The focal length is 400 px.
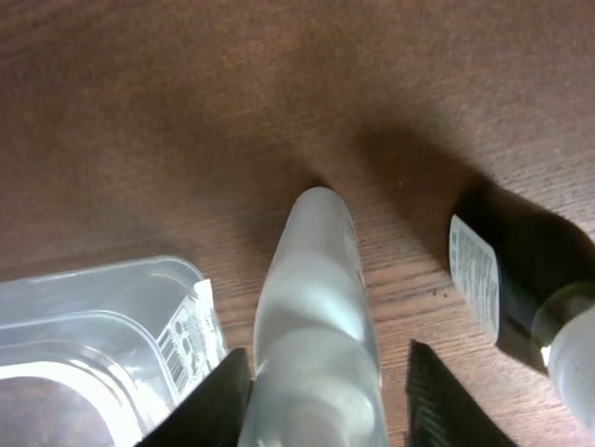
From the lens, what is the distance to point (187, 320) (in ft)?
0.54

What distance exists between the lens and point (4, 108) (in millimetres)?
187

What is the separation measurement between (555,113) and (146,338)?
0.18m

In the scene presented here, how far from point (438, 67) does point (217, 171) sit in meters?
0.11

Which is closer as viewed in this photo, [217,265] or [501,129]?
[501,129]

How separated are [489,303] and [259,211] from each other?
105mm

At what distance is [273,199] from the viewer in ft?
0.61

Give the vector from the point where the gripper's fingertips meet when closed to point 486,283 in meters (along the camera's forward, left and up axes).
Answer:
(0.038, -0.060, 0.014)

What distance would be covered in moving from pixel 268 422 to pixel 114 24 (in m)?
0.17

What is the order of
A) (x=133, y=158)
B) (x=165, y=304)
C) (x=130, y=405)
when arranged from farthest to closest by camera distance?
(x=133, y=158) → (x=165, y=304) → (x=130, y=405)

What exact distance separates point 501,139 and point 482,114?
0.01 metres

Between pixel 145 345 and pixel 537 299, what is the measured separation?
0.390 ft

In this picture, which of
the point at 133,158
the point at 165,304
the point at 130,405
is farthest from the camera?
the point at 133,158

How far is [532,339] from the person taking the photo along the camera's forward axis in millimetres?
108

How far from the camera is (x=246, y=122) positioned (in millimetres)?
178

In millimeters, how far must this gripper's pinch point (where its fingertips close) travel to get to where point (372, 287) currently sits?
106

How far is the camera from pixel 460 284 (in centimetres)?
16.7

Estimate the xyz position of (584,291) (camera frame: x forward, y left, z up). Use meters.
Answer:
(0.100, -0.074, -0.017)

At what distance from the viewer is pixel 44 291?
0.664 ft

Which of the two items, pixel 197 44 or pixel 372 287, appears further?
pixel 372 287

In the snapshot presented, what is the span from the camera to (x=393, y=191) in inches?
7.13

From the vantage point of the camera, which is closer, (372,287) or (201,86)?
(201,86)

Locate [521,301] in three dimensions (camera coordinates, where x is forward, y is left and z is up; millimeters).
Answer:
(113, -65, -22)

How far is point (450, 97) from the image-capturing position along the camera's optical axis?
16.7cm

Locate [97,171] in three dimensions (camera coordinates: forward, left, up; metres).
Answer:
(0.192, 0.094, 0.024)

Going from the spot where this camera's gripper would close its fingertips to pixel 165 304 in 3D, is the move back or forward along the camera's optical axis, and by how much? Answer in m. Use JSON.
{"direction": "forward", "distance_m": 0.064}

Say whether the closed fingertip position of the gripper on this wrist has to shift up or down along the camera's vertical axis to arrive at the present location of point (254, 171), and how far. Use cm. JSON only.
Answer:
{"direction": "up", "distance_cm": 5.8}
